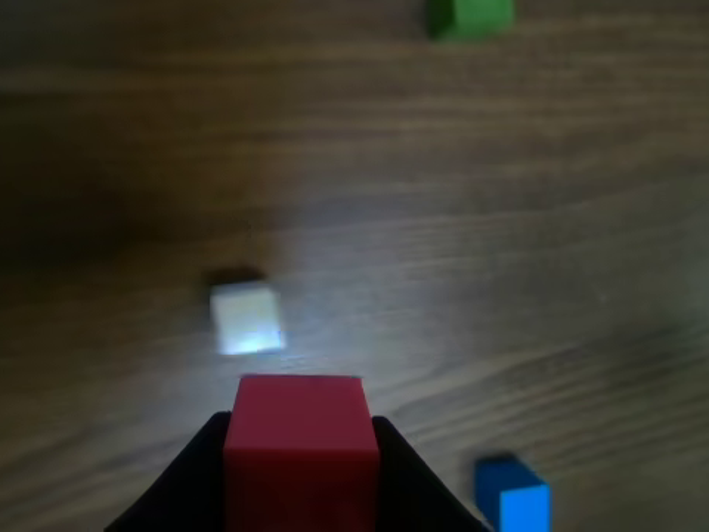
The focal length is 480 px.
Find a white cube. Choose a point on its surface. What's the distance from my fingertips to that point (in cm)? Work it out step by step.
Where the fingertips would meet: at (294, 444), depth ≈ 9.6 cm
White cube: at (248, 319), depth ≈ 21.1 cm
Forward = object depth - fingertip depth = 21.1 - 9.6 = 11.5 cm
Right of the fingertips ≈ -2.0 cm
Down from the fingertips ≈ -1.3 cm
Straight-line distance = √(forward² + right² + down²) = √(11.5² + (-2.0)² + (-1.3)²) = 11.7 cm
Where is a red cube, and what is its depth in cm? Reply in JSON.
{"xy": [300, 435], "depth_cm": 8.0}
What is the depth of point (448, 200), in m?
0.238
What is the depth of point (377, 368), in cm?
24.1
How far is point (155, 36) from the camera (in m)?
0.213
